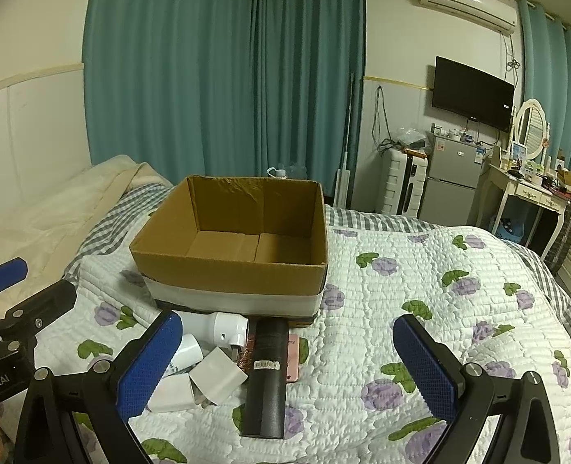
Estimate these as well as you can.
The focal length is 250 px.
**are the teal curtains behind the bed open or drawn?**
drawn shut

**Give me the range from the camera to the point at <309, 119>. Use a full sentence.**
Judging by eye, the point at <309, 119> is 79.0 inches from the camera.

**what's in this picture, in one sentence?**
A gripper's view of a bed with a floral quilt holding a cardboard box and some white and black items, with teal curtains, a fridge, a TV and a vanity table in the background.

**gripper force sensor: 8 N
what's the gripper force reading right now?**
The gripper force sensor reads 8 N.

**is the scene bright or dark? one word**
Bright

